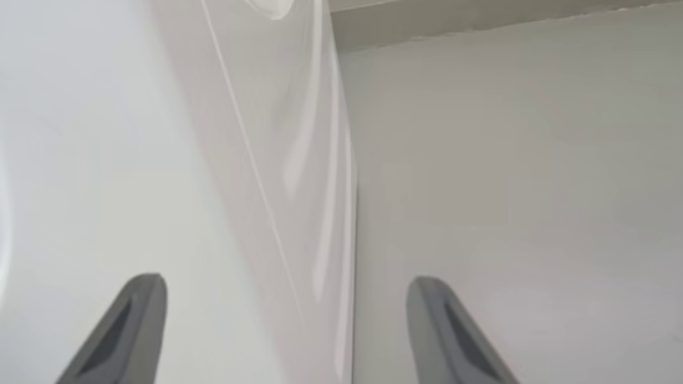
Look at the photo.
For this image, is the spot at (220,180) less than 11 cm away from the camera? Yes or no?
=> no
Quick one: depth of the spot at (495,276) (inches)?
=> 23.4 in
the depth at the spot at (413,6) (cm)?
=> 91.9 cm
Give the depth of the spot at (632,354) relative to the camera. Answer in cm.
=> 51.0 cm
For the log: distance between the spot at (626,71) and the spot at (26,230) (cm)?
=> 76.5 cm
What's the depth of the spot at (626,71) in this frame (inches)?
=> 31.6 in
